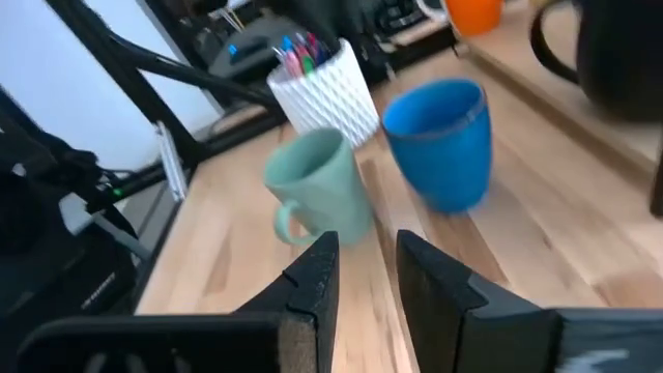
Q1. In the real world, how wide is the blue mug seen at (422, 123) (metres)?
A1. 0.075 m

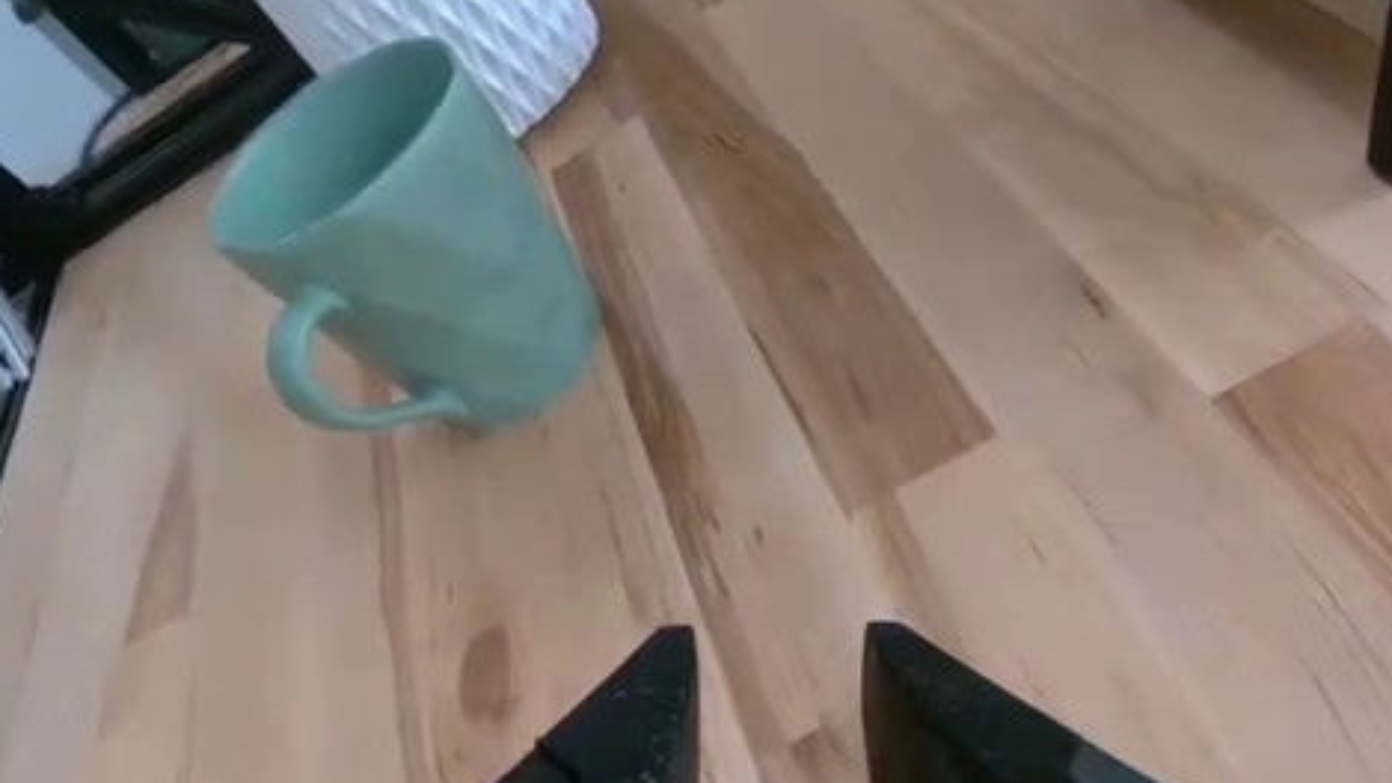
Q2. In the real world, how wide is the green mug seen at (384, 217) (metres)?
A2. 0.084 m

